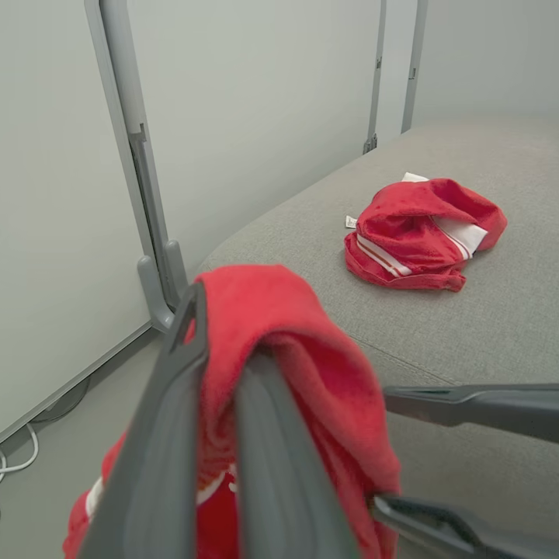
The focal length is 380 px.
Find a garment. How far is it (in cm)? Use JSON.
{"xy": [427, 222], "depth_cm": 43.3}
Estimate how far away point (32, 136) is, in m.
0.568
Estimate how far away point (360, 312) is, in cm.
43.0
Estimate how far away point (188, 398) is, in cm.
6.7
